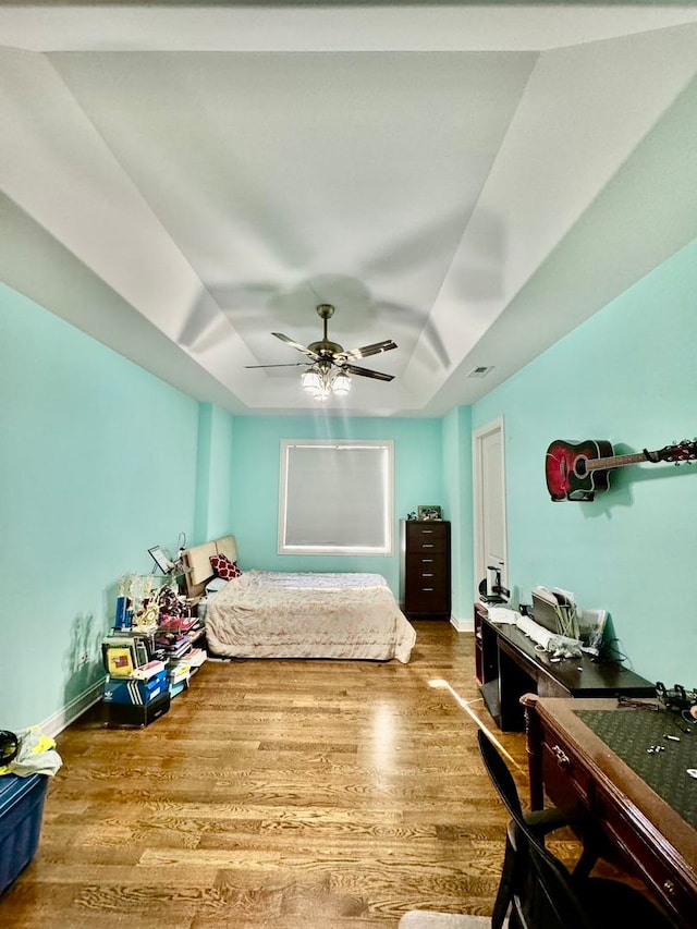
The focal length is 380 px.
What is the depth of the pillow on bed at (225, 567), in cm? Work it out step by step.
Endpoints: (212, 571), (241, 571)
Actual span ≈ 32.7 cm
Apparent span = 241 - 212 = 29 px
Distance from the camera = focal length · actual span / apparent span = 380 · 32.7 / 29 = 428.5 cm
